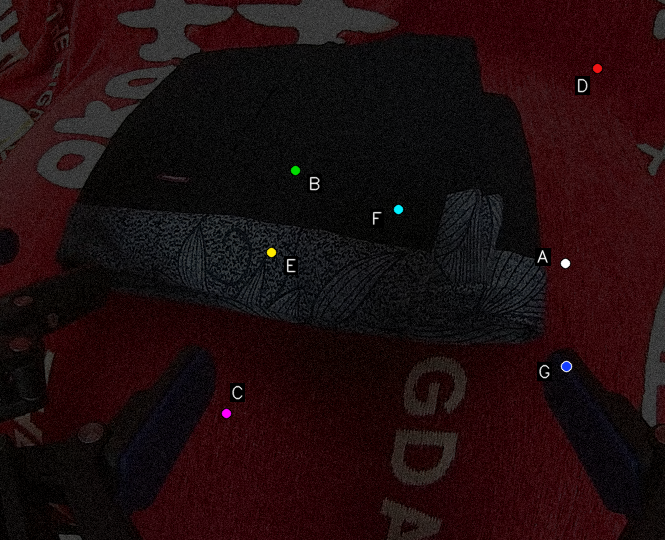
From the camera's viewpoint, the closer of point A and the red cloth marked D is point A.
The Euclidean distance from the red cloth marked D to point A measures 10.7 inches.
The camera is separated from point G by 3.5 inches.
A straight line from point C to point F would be 5.6 inches long.
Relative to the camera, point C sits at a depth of 8.1 inches.
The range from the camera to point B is 7.8 inches.
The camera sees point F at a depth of 7.1 inches.
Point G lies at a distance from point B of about 6.2 inches.
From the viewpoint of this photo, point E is 7.2 inches away.
